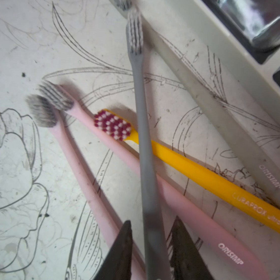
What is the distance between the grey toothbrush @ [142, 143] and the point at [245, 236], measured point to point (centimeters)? 9.2 centimeters
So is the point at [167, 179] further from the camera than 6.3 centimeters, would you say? yes
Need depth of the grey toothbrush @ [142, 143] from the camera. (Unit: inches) 4.0 inches
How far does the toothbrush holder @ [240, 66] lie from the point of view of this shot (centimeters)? 9.8 centimeters
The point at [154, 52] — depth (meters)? 0.112 meters
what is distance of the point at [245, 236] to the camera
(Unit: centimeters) 11.0 centimeters
